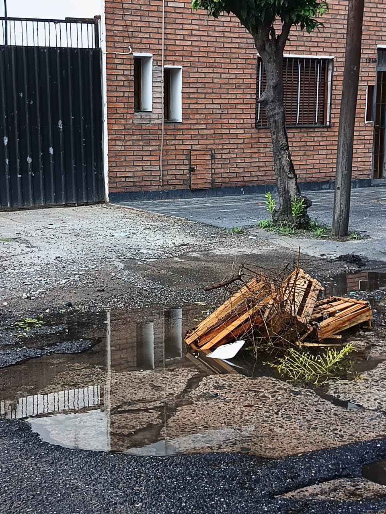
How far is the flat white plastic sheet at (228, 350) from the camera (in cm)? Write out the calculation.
Opposite edges: (206, 355), (243, 345)
Real size ≈ 27.7 cm
Size in the image = √((243 - 206)² + (355 - 345)²) = 38 px
Focal length ≈ 640 px
Depth = focal length × real size / size in the image = 640 × 27.7 / 38 = 466.5 cm
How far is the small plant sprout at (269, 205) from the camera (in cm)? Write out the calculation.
Opposite edges: (267, 192), (272, 215)
Real size ≈ 33.9 cm
Size in the image = √((272 - 267)² + (215 - 192)²) = 24 px
Depth = focal length × real size / size in the image = 640 × 33.9 / 24 = 904.0 cm
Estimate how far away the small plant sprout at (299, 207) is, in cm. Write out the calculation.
Opposite edges: (296, 195), (297, 219)
Real size ≈ 32.9 cm
Size in the image = √((297 - 296)² + (219 - 195)²) = 24 px
Depth = focal length × real size / size in the image = 640 × 32.9 / 24 = 877.3 cm
